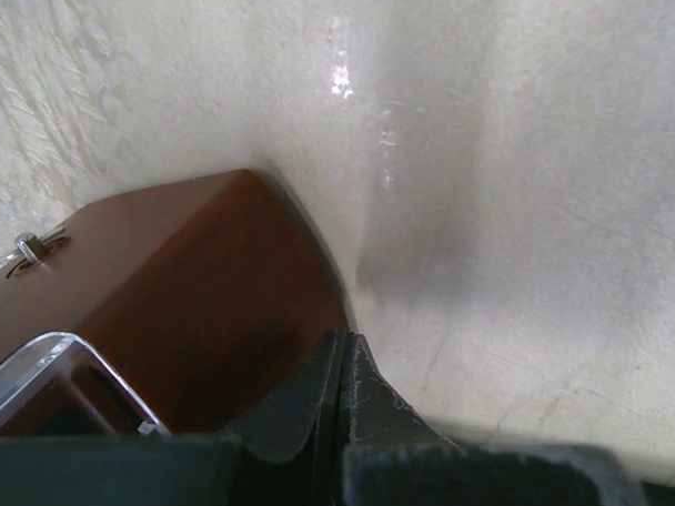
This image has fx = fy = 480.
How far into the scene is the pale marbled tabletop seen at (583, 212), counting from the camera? about 119 millimetres
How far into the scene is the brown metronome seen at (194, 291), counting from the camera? about 123 millimetres
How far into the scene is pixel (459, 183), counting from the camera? about 128 millimetres
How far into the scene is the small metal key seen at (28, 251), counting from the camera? about 155 millimetres
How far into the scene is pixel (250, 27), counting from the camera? about 126 millimetres
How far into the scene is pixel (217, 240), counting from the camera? about 130 millimetres
